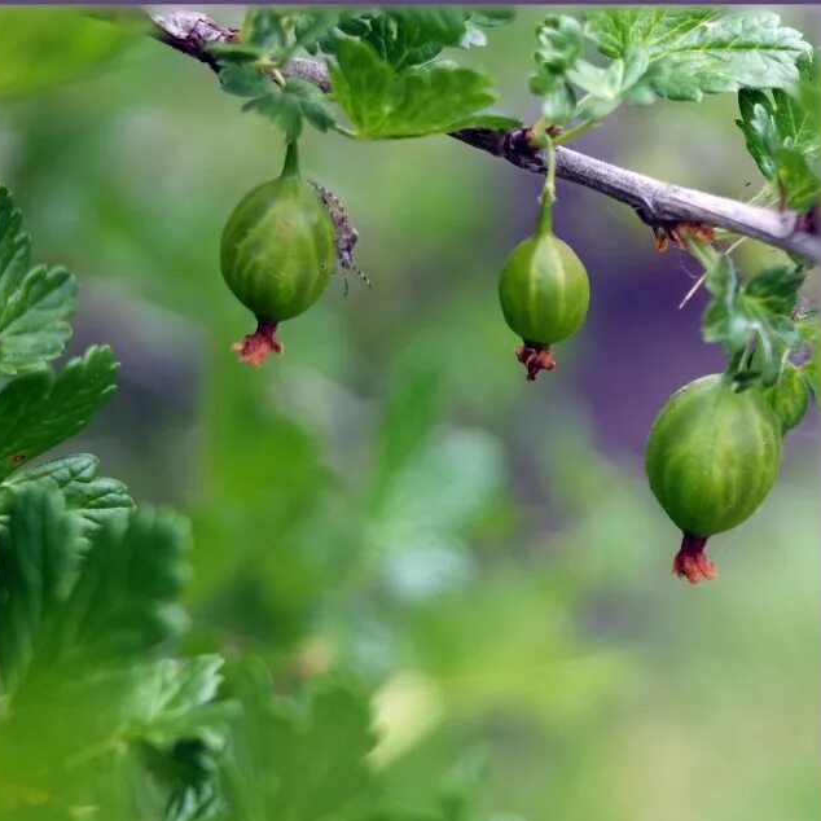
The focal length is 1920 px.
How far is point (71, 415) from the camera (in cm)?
19.9
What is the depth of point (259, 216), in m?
0.199
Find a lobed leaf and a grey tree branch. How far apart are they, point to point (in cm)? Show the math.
Lobed leaf: at (663, 58), depth ≈ 20.7 cm
Grey tree branch: at (526, 157), depth ≈ 20.0 cm
Offset in the image plane ≈ 1.9 cm
Depth offset = 20.7 - 20.0 = 0.7 cm
Straight-line distance = sqrt(offset in the image plane^2 + depth offset^2) = sqrt(1.9^2 + 0.7^2) = 2.0 cm
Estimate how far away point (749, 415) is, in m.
0.203
